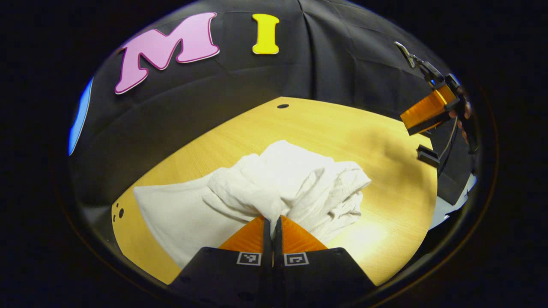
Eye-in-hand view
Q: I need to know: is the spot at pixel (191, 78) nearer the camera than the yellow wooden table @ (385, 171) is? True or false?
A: false
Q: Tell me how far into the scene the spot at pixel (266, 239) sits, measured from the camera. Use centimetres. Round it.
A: roughly 9 cm
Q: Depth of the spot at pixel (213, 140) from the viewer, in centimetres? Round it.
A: roughly 43 cm
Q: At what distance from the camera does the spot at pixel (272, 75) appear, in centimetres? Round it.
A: roughly 58 cm
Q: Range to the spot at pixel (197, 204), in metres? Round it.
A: roughly 0.19 m
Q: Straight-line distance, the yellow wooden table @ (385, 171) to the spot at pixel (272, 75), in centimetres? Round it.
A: roughly 66 cm
